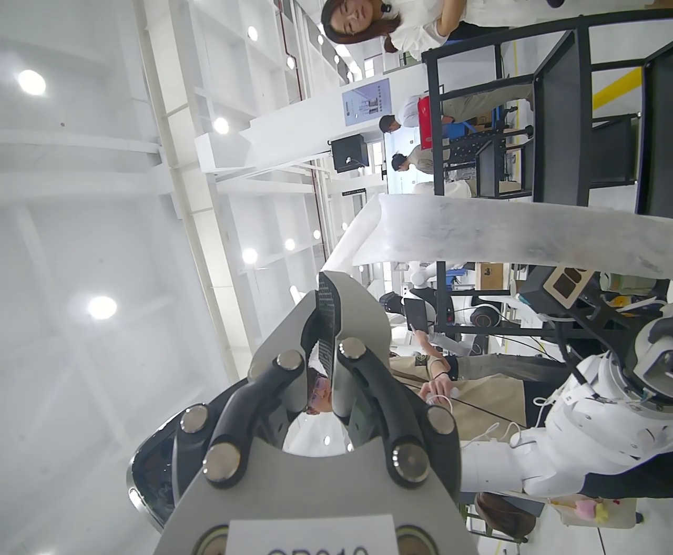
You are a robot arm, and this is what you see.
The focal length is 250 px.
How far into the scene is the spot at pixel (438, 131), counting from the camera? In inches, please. 27 in
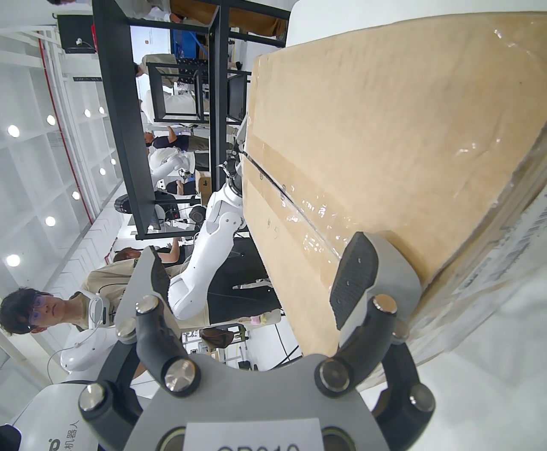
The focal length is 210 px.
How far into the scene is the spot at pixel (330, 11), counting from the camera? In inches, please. 14 in
